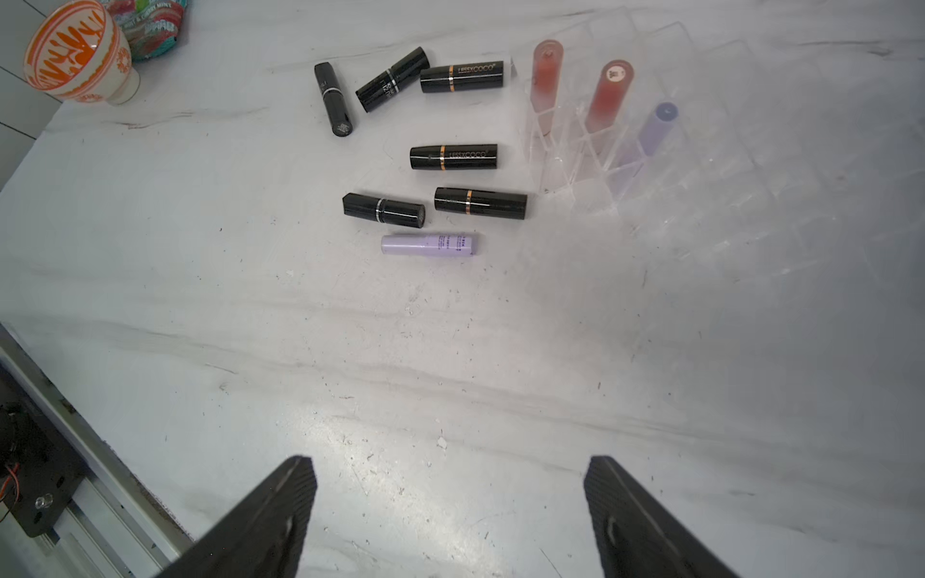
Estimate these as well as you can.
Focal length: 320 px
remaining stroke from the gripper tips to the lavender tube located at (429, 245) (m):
0.201
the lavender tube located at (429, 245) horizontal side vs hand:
left
